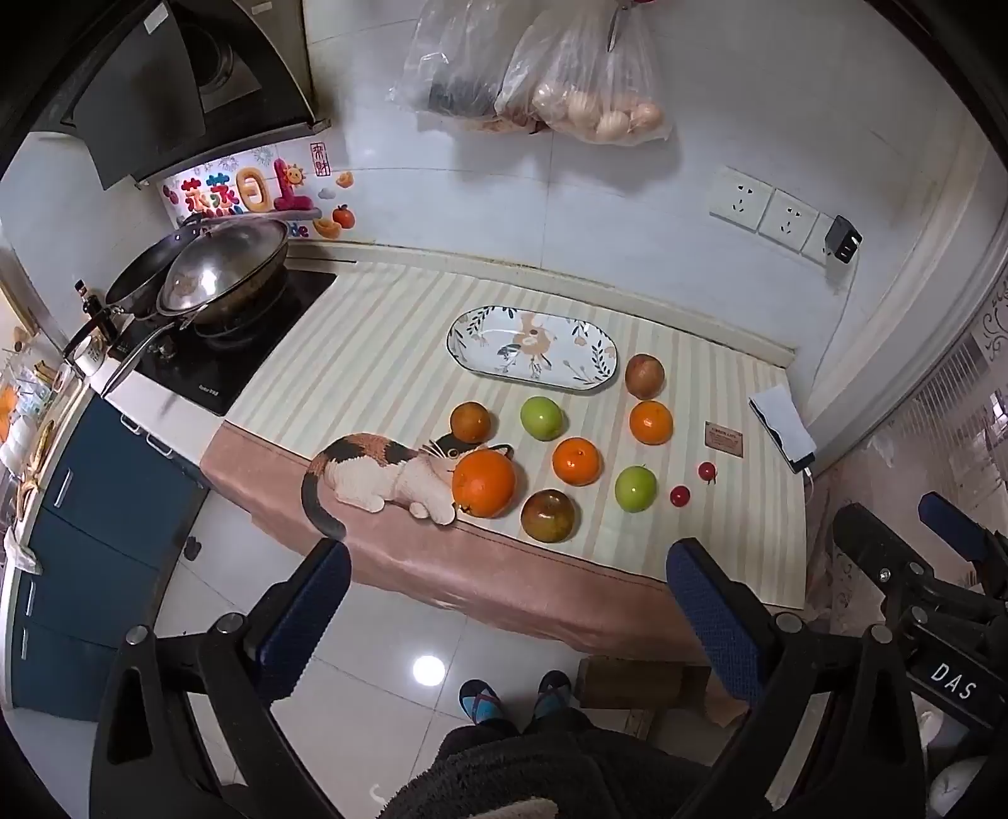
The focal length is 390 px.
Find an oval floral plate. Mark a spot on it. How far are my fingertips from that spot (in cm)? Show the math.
Where the fingertips would meet: pixel (505, 527), depth: about 13.1 cm
Oval floral plate: pixel (509, 342), depth: about 63.5 cm
Ahead = object depth - fingertip depth = 63.5 - 13.1 = 50.4 cm
Right of the fingertips: about 0.5 cm
Down from the fingertips: about -17.6 cm
Total distance = sqrt(ahead^2 + right^2 + down^2) = sqrt(50.4^2 + 0.5^2 + (-17.6)^2) = 53.4 cm
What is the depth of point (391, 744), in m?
0.846
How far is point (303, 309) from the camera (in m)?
0.691
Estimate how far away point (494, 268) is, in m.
0.712
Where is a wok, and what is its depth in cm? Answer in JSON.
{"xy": [218, 274], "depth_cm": 51.8}
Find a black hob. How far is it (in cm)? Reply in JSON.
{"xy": [205, 371], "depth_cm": 60.0}
